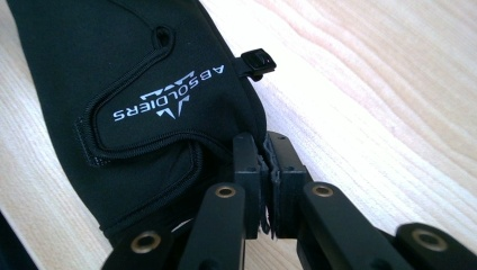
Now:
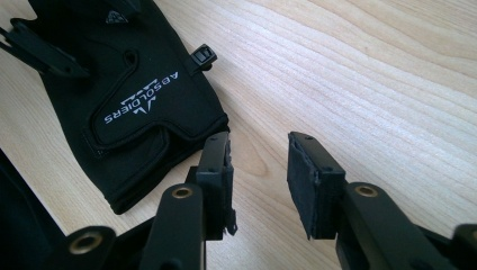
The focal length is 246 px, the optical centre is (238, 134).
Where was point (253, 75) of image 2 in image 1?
[286, 131]
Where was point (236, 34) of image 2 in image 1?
[273, 82]
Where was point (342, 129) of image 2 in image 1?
[364, 205]
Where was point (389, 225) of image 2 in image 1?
on the gripper
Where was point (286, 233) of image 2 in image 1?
out of view
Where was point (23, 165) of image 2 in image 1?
out of view
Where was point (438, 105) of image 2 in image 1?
[446, 197]
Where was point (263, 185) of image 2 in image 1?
[284, 250]
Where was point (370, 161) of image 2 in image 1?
hidden
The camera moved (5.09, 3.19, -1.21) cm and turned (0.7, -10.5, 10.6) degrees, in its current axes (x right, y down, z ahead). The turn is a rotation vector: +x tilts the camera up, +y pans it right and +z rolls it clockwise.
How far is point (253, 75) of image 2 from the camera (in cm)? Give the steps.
Match in image 1: (286, 131)
Lens distortion: small
Corrected for the turn = (286, 131) rotated by (-0.7, 10.5, -10.6) degrees = (334, 120)
Parallax in x = 334 - 253 = 81 px
Pixels from centre = 334 - 238 = 96 px
Depth = (focal length × move right - pixels from centre × move ahead) / parallax = (246 × 5.09 - 96 × (-1.21)) / 81 = (1252.14 - (-116.16)) / 81 = 1368.3 / 81 = 16.9 cm
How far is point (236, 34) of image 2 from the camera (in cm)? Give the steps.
Match in image 1: (273, 82)
Lens distortion: small
Corrected for the turn = (273, 82) rotated by (-0.7, 10.5, -10.6) degrees = (310, 73)
Parallax in x = 310 - 236 = 74 px
Pixels from centre = 310 - 238 = 72 px
Depth = (focal length × move right - pixels from centre × move ahead) / parallax = (246 × 5.09 - 72 × (-1.21)) / 74 = (1252.14 - (-87.12)) / 74 = 1339.26 / 74 = 18.1 cm
